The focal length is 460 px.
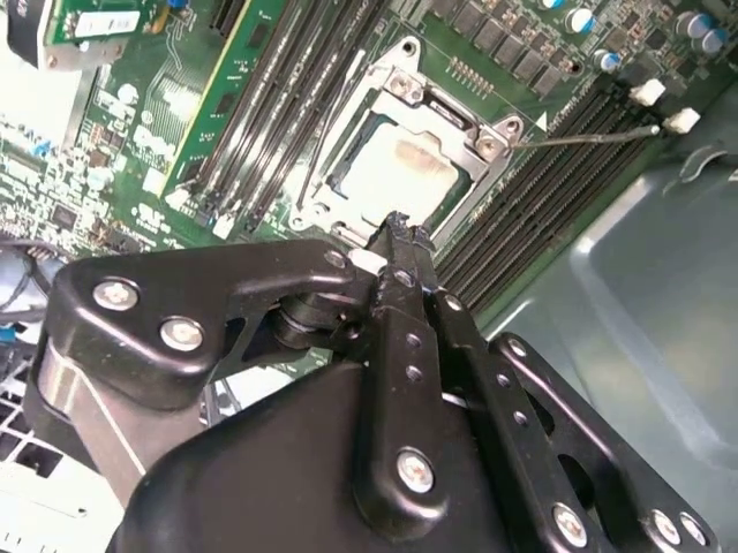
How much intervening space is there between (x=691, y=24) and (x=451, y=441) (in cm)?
18.6

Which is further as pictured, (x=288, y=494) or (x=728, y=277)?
(x=728, y=277)

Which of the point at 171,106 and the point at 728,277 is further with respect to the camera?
the point at 171,106

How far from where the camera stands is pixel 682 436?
13.6cm

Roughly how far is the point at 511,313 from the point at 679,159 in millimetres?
104

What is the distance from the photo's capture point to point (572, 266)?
0.221 metres

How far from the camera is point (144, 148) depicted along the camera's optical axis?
213 millimetres

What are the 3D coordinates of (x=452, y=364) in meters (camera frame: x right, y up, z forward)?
(0.019, -0.020, 0.102)

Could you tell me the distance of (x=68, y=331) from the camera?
64mm

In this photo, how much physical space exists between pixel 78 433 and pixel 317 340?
5.2 centimetres

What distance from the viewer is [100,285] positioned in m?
0.069

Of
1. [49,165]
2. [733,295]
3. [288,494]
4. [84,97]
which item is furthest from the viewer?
[49,165]

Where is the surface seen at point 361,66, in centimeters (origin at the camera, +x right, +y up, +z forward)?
(-0.2, 8.6, 18.9)

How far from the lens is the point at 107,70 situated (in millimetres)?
196

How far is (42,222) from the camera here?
23.5 cm

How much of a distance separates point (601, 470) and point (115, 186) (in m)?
0.231

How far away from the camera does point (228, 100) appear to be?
0.610 ft

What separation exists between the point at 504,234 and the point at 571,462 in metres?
0.140

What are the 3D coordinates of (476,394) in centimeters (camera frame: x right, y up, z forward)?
(2.1, -2.3, 8.9)

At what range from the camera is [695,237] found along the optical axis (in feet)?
0.562

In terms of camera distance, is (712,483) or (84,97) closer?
(712,483)

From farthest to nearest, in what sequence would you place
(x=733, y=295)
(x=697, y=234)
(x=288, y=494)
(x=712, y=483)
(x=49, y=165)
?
(x=49, y=165), (x=697, y=234), (x=733, y=295), (x=712, y=483), (x=288, y=494)

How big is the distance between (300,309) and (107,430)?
5.0cm
